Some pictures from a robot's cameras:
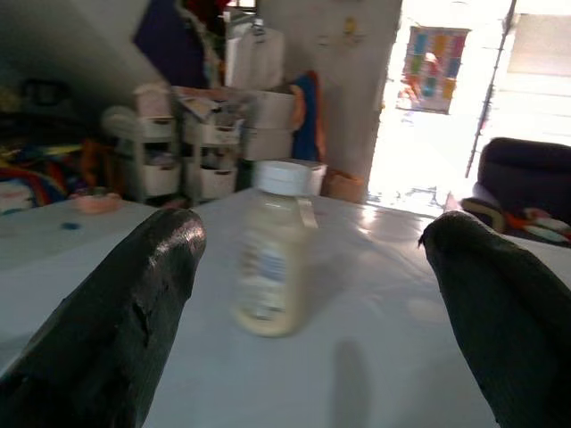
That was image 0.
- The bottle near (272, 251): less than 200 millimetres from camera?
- No
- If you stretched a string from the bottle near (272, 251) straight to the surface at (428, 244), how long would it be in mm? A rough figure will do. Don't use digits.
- One hundred sixty-five millimetres
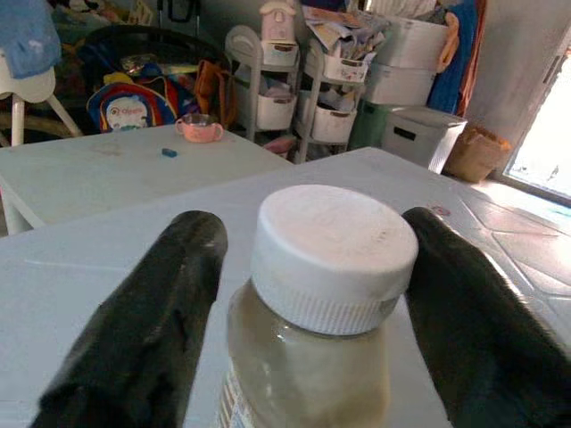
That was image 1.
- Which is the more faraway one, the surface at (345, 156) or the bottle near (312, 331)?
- The surface at (345, 156)
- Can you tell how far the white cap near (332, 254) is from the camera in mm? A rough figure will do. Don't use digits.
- Sixty-nine millimetres
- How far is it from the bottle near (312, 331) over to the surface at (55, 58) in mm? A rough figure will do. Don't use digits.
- One thousand three hundred eighty millimetres
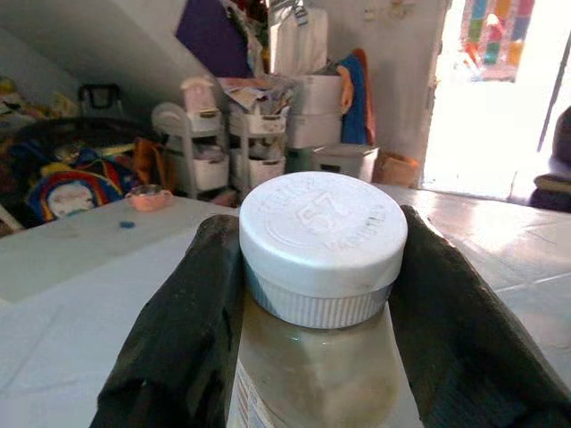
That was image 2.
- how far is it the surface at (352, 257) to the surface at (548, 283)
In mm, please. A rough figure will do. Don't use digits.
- Three hundred eighty-four millimetres
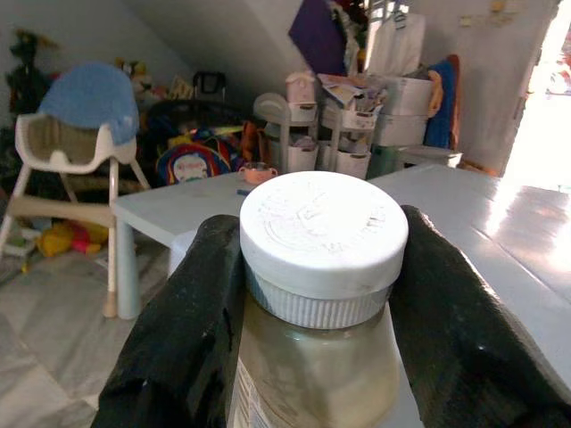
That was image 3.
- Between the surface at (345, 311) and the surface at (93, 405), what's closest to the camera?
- The surface at (345, 311)
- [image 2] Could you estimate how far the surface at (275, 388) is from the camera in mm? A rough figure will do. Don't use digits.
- Eighty-six millimetres
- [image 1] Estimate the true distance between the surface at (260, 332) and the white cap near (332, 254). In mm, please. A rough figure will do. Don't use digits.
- Twenty-six millimetres
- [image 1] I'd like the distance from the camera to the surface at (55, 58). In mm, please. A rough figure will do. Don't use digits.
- One thousand one hundred twenty-nine millimetres
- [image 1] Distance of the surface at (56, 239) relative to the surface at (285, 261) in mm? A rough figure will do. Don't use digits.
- Two hundred sixty-seven millimetres
